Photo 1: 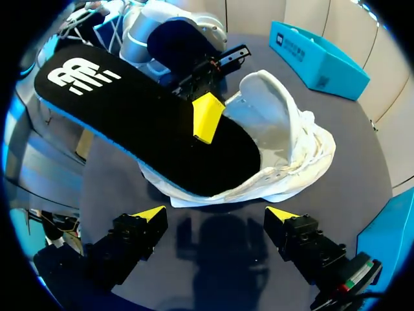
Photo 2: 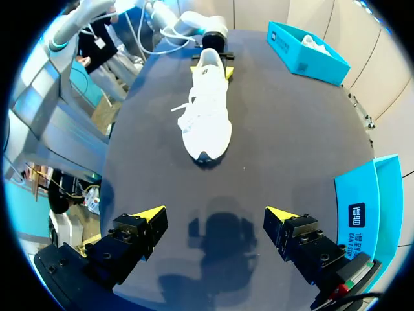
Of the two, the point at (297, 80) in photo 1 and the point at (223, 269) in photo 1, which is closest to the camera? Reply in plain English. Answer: That would be the point at (223, 269) in photo 1.
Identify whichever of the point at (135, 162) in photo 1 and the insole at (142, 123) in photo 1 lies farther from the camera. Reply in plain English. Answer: The point at (135, 162) in photo 1.
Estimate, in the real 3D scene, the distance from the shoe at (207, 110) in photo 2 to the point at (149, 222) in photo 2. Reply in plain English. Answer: They're about 21.4 centimeters apart.
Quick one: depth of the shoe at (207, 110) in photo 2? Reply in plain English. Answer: I'd estimate 24.2 centimeters.
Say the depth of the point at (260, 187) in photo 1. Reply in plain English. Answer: Somewhere near 14.2 centimeters.
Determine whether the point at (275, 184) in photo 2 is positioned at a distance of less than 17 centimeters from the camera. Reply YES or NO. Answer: NO
